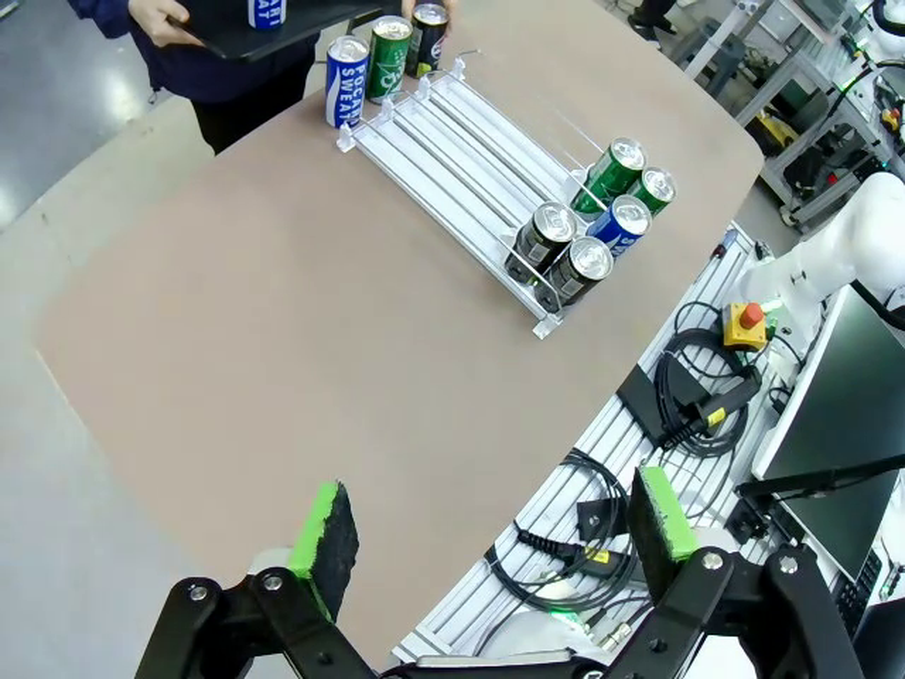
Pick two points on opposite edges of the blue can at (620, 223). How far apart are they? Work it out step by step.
Real size: about 4.4 cm
Endpoints: (607, 211), (636, 238)
Size in pixels = sqrt((636 - 607)^2 + (238 - 211)^2) = 40 px
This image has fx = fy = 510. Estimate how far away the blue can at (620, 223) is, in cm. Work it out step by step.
Depth = focal length * real size / size in pixels = 510 * 4.4 / 40 = 56.1 cm
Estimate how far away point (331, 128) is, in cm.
65.8
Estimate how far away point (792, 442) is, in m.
0.779
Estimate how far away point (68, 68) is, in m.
1.546
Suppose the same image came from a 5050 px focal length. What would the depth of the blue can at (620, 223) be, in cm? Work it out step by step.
Depth = focal length * real size / size in pixels = 5050 * 4.4 / 40 = 555.5 cm
